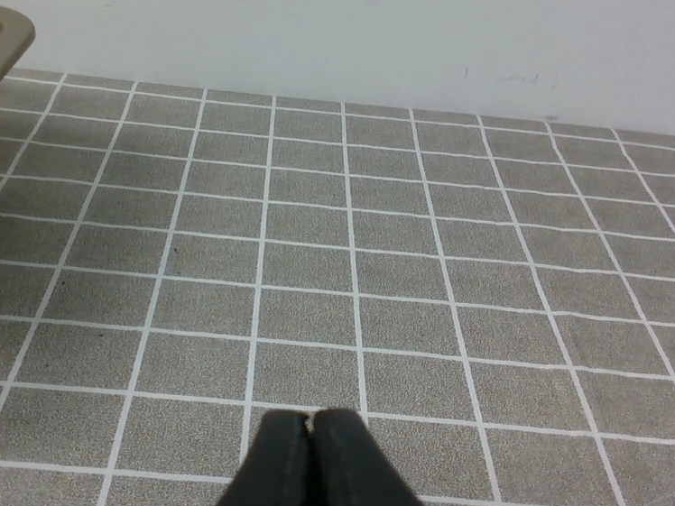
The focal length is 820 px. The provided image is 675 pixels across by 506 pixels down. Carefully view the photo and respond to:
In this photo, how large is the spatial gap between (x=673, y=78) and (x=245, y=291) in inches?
15.85

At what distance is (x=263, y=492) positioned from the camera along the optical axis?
0.293ft

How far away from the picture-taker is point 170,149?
53.8 centimetres

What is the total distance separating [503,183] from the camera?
555 millimetres

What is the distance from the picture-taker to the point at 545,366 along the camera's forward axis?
1.341 ft

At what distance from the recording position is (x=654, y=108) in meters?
0.657

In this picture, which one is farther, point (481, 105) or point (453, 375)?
point (481, 105)

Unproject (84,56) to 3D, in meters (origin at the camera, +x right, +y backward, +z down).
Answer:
(-0.192, -0.614, -0.150)

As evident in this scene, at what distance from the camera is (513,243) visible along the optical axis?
1.631 feet

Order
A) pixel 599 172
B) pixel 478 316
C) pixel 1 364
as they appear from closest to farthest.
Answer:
pixel 1 364, pixel 478 316, pixel 599 172

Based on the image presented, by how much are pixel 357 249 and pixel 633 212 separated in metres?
0.197

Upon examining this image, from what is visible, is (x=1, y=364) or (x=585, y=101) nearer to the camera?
(x=1, y=364)

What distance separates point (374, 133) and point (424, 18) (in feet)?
0.310

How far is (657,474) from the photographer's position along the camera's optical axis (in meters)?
0.361

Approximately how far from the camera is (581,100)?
25.60 inches

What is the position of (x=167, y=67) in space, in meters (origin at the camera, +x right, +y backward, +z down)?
(-0.130, -0.622, -0.143)

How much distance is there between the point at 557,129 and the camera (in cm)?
63.6

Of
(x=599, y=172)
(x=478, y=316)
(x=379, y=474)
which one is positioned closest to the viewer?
(x=379, y=474)

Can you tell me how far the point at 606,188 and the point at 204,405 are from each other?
1.119ft

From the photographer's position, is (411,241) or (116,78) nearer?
(411,241)

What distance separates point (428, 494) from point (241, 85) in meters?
0.393

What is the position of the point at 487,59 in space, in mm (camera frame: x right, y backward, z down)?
(113, -628, -146)

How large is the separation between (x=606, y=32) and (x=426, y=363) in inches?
13.60
